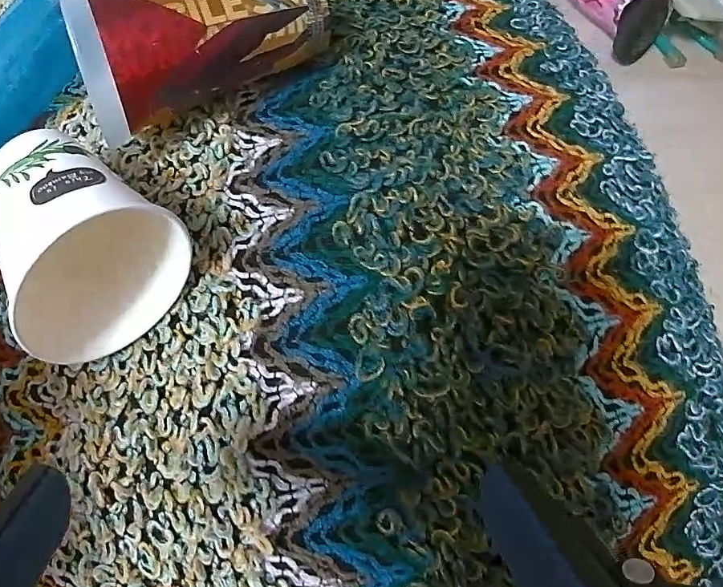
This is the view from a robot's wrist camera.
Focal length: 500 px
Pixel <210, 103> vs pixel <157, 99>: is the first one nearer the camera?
no
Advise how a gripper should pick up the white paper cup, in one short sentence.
Grip it gently by the sides or rim so the thin wall doesn't get crushed.
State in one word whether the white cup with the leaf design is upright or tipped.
Tipped
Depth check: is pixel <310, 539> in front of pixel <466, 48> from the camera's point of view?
yes
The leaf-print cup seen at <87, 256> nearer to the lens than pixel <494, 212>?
yes
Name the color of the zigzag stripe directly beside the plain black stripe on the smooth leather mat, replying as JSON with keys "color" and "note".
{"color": null, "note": "There is no smooth leather mat; the surface is a looped, textured woven fabric with multicolored zigzag stripes."}
